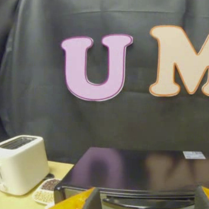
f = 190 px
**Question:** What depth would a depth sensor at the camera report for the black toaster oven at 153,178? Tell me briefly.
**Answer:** I'd estimate 29.9 cm.

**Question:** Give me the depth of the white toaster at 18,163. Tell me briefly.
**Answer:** Depth: 49.2 cm.

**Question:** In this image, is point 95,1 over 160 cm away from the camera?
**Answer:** no

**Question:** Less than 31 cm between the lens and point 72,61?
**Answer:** no

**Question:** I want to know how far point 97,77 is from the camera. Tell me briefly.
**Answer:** It's roughly 74.8 cm from the lens.

